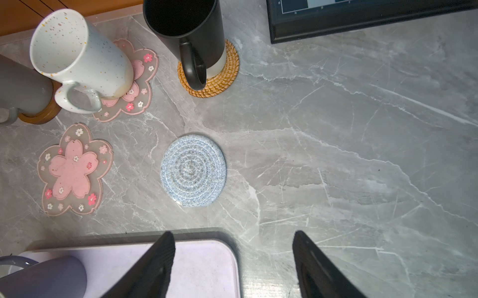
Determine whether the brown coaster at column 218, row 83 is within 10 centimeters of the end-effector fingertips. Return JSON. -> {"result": false}
